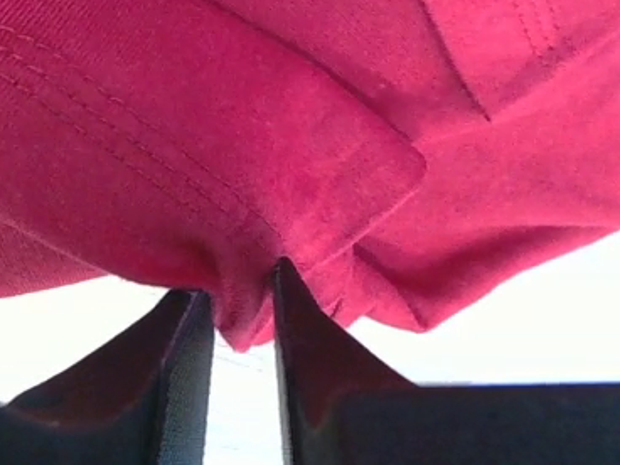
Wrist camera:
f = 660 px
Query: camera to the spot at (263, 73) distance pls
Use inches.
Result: Roughly 5.1in.
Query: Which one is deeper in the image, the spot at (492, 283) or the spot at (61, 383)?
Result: The spot at (492, 283) lies farther out.
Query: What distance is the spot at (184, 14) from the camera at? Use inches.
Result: Looks like 4.6in.
